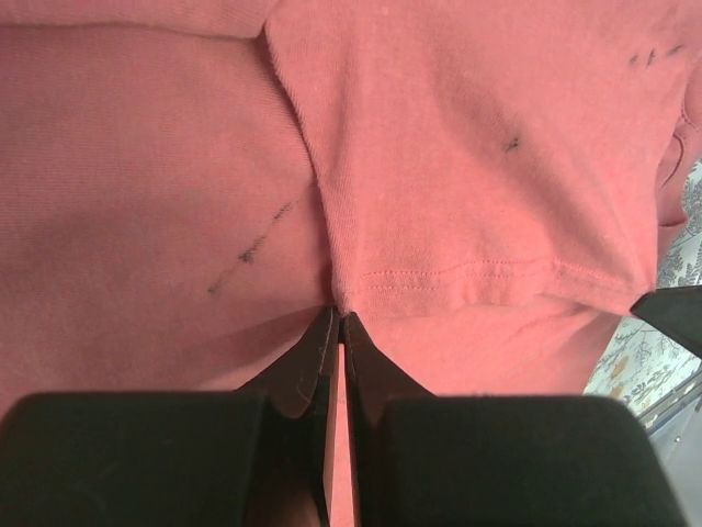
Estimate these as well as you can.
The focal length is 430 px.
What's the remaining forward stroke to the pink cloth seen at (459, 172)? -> Depth-wise, along the approach, the pink cloth lies in front of the fingers by 4.3 cm.
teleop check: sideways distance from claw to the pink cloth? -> The off-center distance of the pink cloth from the gripper centerline is 4.3 cm right.
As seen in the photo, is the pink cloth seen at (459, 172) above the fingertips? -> Yes.
